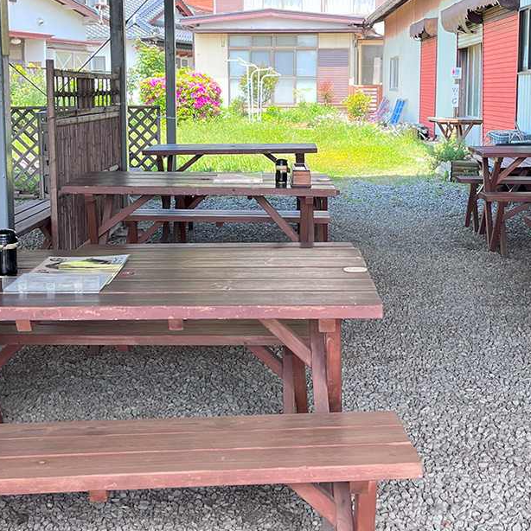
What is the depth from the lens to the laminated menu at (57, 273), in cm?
242.6
